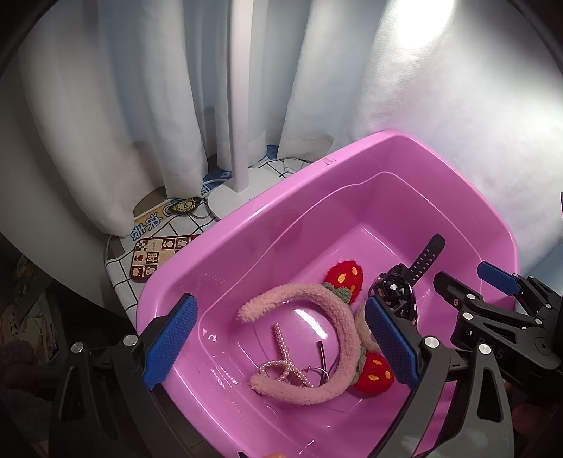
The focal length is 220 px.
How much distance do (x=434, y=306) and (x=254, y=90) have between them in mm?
459

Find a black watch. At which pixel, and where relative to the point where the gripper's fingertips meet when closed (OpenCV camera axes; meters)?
(422, 260), offset (0.180, -0.003, 0.103)

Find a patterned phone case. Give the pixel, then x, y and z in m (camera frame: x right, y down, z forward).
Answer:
[158, 257], at (-0.195, 0.033, 0.302)

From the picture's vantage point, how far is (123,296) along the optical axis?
0.26m

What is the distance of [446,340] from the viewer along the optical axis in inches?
7.39

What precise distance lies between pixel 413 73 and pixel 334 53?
14.8 cm

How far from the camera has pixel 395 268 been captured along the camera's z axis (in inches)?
11.69

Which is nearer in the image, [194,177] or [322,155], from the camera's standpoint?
[194,177]

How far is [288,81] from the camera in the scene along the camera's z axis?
1.113ft

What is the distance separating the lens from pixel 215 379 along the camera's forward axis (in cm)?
12.0

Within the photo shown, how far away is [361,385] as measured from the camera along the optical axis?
20.6cm

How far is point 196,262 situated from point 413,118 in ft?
0.98

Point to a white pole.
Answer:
(239, 105)

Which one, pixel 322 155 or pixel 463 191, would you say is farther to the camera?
pixel 322 155

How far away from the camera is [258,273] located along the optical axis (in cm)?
19.9

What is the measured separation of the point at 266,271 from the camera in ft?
0.69

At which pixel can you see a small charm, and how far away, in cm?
(185, 206), 35.8 cm

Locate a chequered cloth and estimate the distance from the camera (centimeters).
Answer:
(123,271), 28.5 centimeters

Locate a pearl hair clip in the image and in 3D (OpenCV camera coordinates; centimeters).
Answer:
(288,364), at (0.8, 15.4, 22.7)

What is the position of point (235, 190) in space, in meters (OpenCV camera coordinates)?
(-0.080, -0.080, 0.366)

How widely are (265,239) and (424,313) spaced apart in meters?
0.30

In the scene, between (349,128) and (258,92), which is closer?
(349,128)

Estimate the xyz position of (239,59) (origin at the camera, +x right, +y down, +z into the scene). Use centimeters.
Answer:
(-4.8, -19.7, 17.7)
